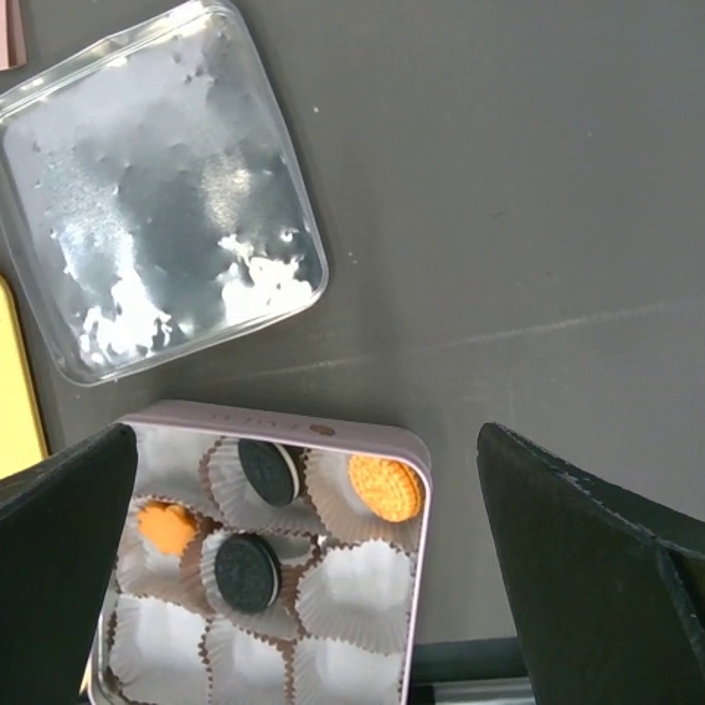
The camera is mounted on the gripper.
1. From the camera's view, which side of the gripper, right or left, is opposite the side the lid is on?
right
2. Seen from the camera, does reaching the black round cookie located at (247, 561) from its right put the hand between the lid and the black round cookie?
no
